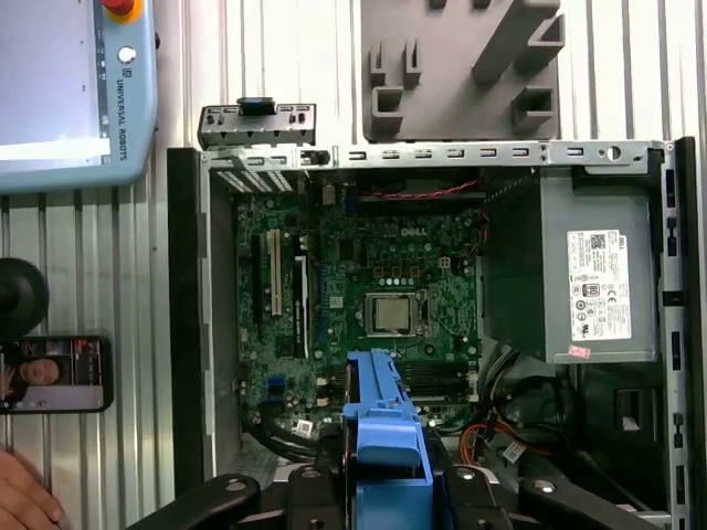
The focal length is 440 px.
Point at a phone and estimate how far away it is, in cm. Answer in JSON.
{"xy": [50, 374], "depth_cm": 44.7}
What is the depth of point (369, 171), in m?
0.301
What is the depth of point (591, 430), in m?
0.429
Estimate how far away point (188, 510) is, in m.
0.093
